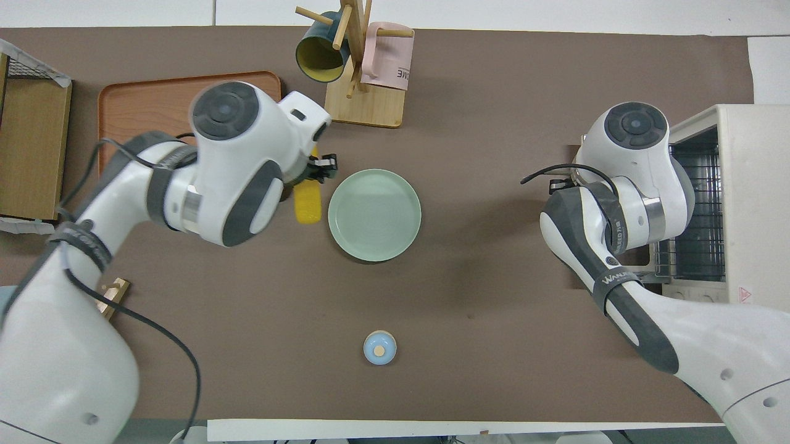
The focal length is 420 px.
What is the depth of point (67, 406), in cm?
31.6
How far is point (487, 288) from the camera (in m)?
0.844
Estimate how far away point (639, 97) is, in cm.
88.0
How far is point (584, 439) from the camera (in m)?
0.874
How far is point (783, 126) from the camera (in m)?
0.661
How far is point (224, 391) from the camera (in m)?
0.818
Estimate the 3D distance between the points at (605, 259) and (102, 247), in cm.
53.8
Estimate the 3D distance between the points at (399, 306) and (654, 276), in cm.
49.0
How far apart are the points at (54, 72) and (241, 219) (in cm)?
71.9
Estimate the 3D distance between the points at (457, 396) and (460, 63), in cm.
67.3
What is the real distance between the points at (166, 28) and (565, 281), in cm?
97.3
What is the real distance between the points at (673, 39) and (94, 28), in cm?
121.3
